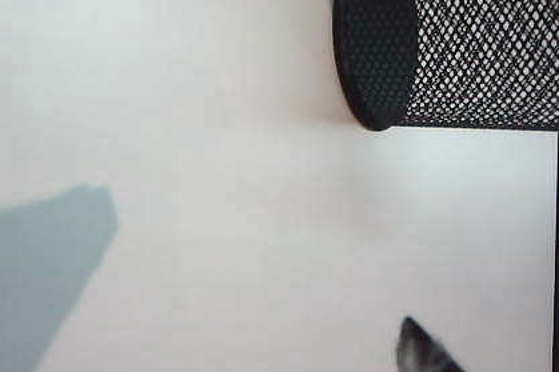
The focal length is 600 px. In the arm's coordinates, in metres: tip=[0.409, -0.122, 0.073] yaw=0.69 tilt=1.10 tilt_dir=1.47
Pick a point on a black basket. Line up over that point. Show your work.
Black basket: pixel (466, 31)
Going straight down, the gripper lands at: (24, 309)
Offset right in the picture ≈ 0.153 m
Offset up in the picture ≈ 0.088 m
Picture right, in the arm's axes = (cos(yaw), sin(yaw)) = (cos(0.69), sin(0.69)) = (0.771, 0.637)
Picture up, in the arm's axes = (-sin(yaw), cos(yaw)) = (-0.637, 0.771)
Move = offset right × picture right + offset up × picture up = 0.153 × (0.771, 0.637) + 0.088 × (-0.637, 0.771) = (0.062, 0.165) m
Goal = tip + move = (0.409, -0.122) + (0.062, 0.165) = (0.471, 0.043) m
Distance to move = √(0.062² + 0.165²) = 0.176 m
Lined up already (within 0.02 m)? 0.176 ≥ 0.02, so no
